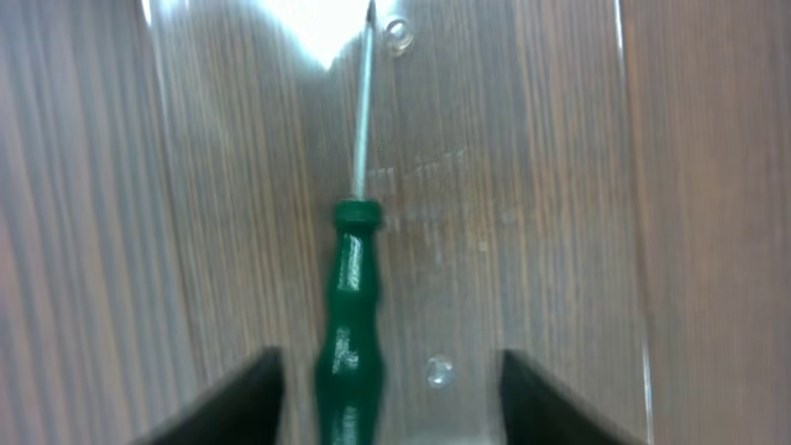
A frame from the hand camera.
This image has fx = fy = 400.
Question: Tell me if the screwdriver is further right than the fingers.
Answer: No.

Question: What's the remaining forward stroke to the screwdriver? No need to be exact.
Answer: About 2 cm.

